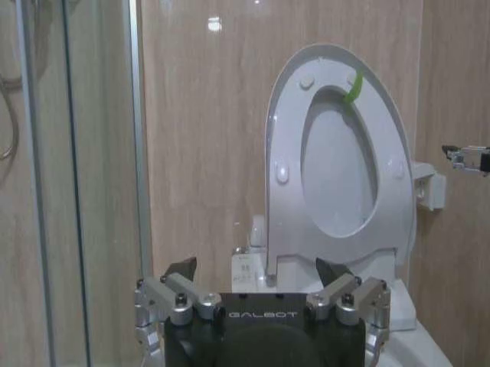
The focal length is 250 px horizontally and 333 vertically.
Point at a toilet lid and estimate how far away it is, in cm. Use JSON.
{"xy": [341, 199], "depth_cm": 70.2}
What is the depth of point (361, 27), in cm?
94.4
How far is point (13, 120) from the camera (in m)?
0.936
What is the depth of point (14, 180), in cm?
94.4
